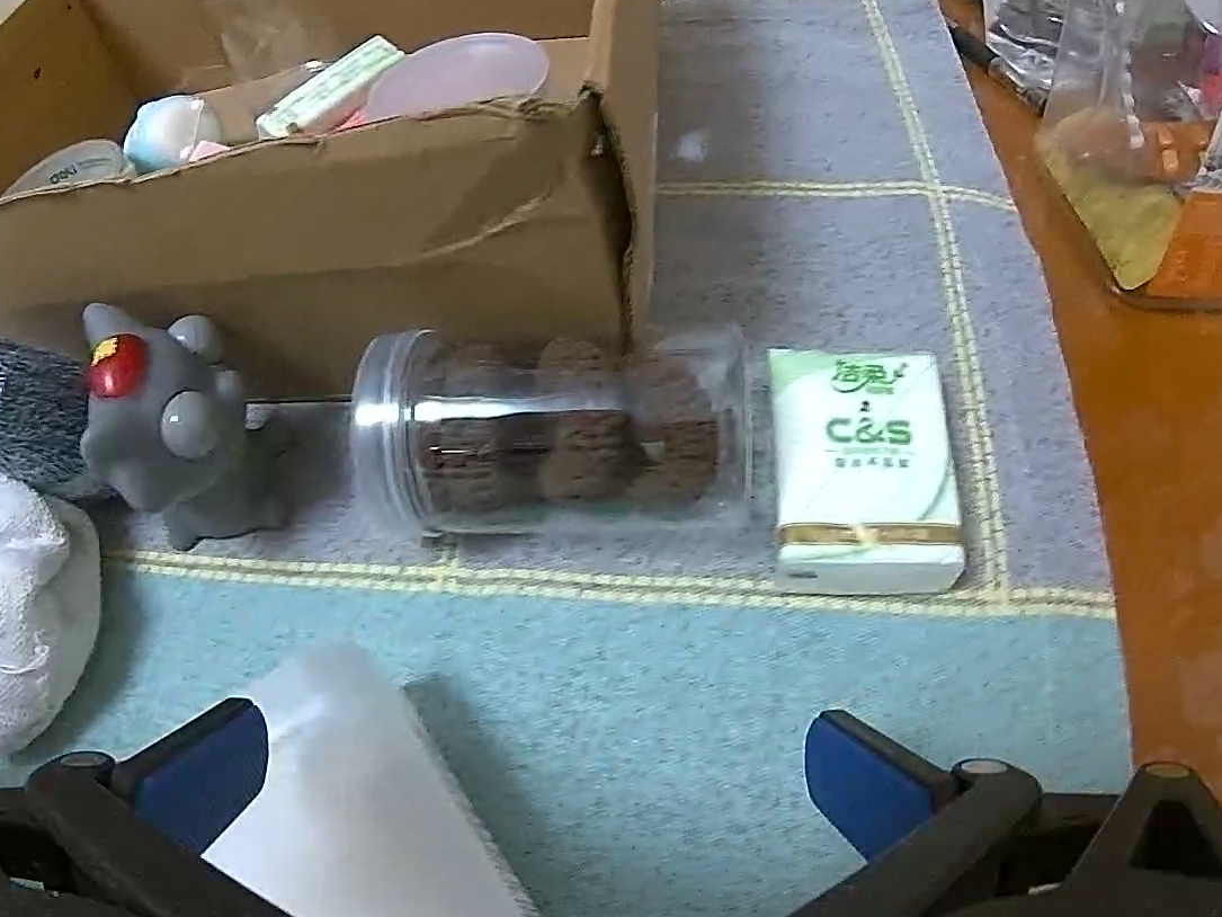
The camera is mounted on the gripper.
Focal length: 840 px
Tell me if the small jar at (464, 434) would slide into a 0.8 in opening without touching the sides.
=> No
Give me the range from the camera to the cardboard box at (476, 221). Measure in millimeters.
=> About 174 mm
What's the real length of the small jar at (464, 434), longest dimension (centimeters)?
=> About 9.5 cm
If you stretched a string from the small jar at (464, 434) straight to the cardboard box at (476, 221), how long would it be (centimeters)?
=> About 4.8 cm
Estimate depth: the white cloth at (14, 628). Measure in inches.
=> About 7.4 in
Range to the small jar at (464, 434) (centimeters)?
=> About 18.9 cm
